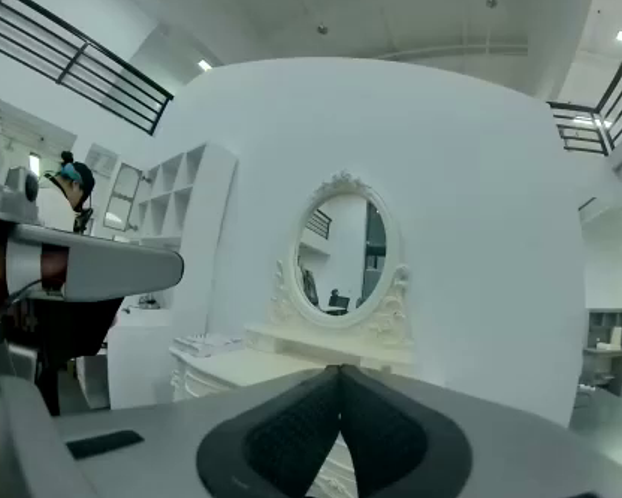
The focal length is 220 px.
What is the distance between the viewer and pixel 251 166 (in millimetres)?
1369

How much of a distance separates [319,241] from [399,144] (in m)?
0.589

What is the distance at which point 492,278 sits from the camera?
25.22 inches

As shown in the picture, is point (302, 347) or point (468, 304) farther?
point (302, 347)

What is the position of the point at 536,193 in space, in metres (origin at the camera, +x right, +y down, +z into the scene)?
(0.831, -0.216, 0.597)

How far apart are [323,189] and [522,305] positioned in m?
0.966

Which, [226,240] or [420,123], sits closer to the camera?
[420,123]

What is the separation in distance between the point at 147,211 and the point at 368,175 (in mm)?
1825

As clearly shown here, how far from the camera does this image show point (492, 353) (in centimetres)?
58.9

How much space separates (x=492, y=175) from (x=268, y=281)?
111.9cm

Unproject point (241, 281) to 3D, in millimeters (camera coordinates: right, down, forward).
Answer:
(-389, 182, 1241)

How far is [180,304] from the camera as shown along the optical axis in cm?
126.4

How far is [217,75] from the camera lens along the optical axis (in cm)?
203.7

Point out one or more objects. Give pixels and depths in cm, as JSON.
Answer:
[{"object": "table", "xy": [231, 358], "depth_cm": 85.1}]

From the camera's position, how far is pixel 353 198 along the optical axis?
102.5cm

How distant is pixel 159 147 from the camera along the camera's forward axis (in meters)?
2.274

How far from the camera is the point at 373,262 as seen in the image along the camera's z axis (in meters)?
0.927

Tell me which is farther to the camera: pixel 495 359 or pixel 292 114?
pixel 292 114
